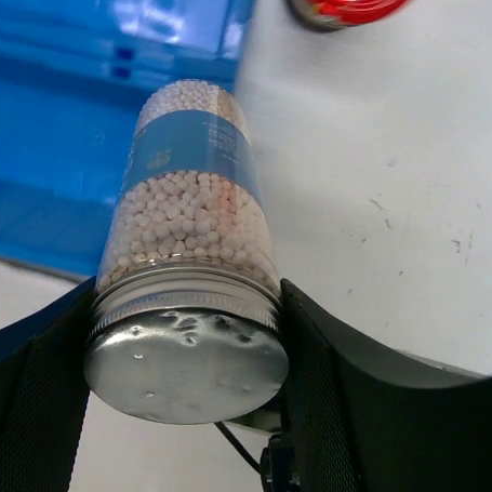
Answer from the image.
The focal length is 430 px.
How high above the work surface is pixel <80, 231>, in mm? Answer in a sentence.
Pixel <80, 231> is 62 millimetres above the work surface.

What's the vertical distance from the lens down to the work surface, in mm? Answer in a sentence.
The lens's height over the work surface is 375 millimetres.

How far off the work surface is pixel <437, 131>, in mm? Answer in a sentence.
Measured up from the work surface, pixel <437, 131> is at 0 millimetres.

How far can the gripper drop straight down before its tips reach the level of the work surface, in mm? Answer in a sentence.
The fingertips are 246 millimetres off the work surface.

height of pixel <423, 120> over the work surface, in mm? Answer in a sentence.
Pixel <423, 120> is 0 millimetres above the work surface.

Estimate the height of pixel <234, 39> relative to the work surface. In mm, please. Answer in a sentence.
Relative to the work surface, the height of pixel <234, 39> is 55 millimetres.

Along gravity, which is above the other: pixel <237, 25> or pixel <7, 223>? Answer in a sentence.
The one that's higher is pixel <7, 223>.

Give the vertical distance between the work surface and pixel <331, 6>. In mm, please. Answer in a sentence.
Measured up from the work surface, pixel <331, 6> is at 136 millimetres.

